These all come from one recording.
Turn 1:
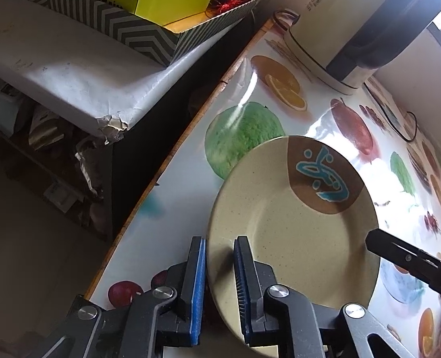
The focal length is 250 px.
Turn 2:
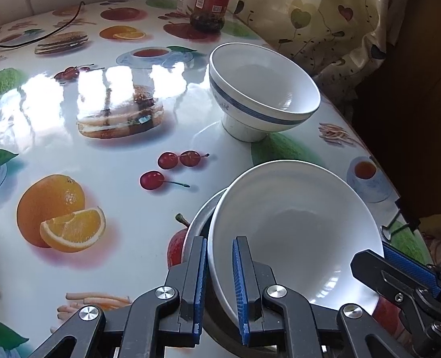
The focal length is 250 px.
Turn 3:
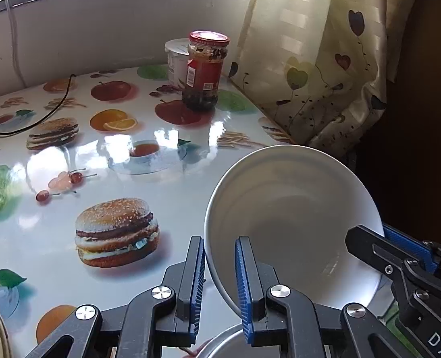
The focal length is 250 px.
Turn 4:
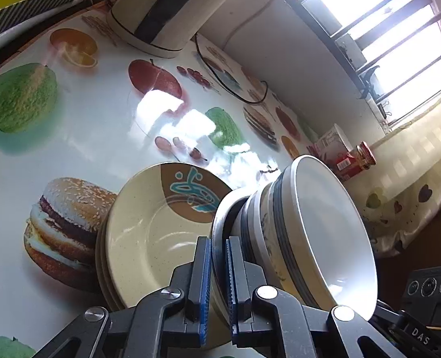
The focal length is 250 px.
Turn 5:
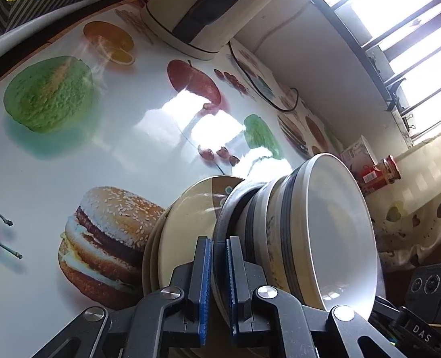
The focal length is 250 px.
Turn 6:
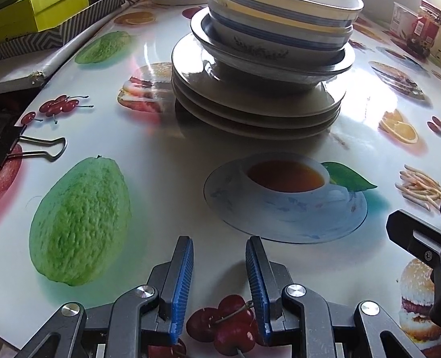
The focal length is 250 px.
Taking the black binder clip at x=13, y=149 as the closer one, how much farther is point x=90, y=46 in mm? Around 100 mm.
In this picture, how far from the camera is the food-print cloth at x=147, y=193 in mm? Around 148 mm.
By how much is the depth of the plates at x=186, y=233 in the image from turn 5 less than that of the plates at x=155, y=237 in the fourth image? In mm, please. 23 mm.
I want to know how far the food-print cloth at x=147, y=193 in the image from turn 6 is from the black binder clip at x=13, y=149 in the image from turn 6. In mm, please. Around 147 mm.
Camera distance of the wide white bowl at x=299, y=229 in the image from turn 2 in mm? Around 148 mm.
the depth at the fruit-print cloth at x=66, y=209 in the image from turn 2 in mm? Around 168 mm.
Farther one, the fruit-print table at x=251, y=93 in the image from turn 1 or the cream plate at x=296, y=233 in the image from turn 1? The fruit-print table.
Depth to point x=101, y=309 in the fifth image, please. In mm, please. Around 65 mm.
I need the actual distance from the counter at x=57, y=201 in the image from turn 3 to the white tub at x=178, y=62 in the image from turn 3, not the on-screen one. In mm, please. Around 322 mm.
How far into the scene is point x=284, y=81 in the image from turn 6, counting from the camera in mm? Around 150 mm.
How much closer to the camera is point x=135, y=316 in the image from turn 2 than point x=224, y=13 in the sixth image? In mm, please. 68 mm.
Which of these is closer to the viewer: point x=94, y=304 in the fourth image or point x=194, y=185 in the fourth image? Point x=94, y=304 in the fourth image.
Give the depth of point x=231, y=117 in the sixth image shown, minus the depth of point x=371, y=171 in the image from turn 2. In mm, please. -135 mm.
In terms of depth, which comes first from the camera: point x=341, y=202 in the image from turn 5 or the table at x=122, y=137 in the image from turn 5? Point x=341, y=202 in the image from turn 5.
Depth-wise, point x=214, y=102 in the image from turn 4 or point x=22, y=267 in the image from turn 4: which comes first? Point x=22, y=267 in the image from turn 4.
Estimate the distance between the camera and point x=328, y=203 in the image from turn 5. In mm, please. Around 158 mm.
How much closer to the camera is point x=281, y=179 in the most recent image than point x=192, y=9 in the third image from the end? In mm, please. 123 mm.
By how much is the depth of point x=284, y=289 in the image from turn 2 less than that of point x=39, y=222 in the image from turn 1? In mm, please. 519 mm.
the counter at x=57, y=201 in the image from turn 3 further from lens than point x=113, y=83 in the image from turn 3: No.
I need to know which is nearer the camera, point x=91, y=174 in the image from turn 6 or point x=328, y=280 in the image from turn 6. Point x=328, y=280 in the image from turn 6.
